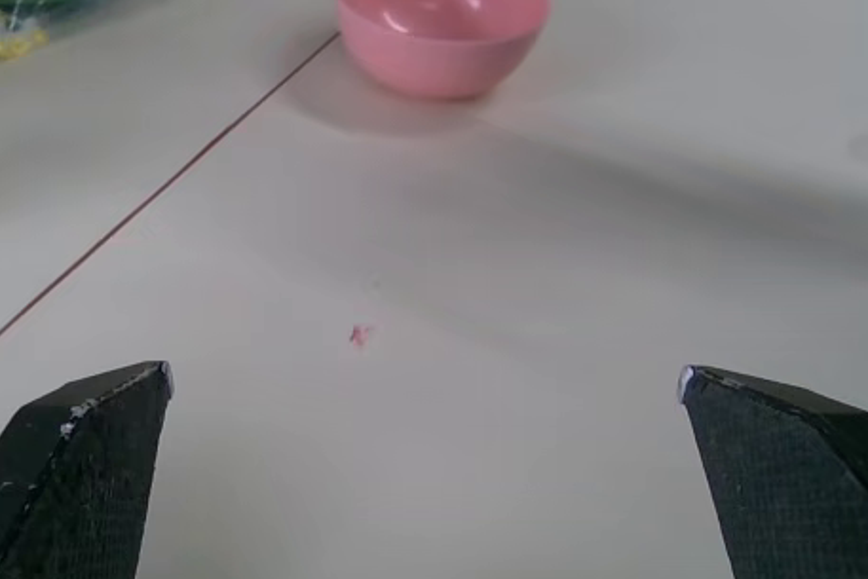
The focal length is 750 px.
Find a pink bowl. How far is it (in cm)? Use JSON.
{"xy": [439, 21], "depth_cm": 46.0}
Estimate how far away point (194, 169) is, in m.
0.365
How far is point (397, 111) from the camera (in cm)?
41.6
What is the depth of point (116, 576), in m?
0.081
